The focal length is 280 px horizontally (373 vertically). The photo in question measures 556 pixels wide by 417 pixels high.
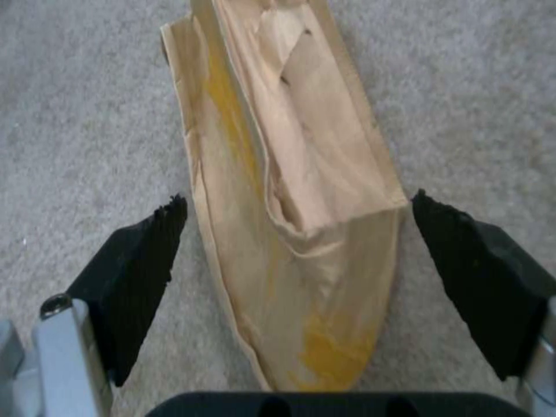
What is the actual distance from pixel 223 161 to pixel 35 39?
0.791 feet

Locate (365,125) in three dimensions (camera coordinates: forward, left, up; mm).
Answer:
(131, -40, 29)

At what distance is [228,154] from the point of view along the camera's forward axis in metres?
0.141

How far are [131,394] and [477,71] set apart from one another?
21.7 centimetres

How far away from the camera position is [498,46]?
0.446 ft

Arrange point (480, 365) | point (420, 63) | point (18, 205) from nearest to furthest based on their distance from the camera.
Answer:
point (480, 365) → point (420, 63) → point (18, 205)

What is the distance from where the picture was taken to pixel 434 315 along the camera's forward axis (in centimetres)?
12.2

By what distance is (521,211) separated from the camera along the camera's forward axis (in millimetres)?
118

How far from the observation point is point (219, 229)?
0.143 m

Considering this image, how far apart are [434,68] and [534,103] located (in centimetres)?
4.4

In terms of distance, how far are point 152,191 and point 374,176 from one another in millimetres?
128

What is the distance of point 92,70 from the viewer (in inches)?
8.51

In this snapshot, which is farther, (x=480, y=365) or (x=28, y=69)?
(x=28, y=69)

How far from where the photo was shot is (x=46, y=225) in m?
0.187

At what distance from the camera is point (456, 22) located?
0.474ft

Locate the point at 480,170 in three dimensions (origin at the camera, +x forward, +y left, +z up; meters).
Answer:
(0.127, -0.091, 0.013)

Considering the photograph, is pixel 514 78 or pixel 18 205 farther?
pixel 18 205

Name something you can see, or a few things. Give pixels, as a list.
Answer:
- crumpled brown paper bag (302,219)
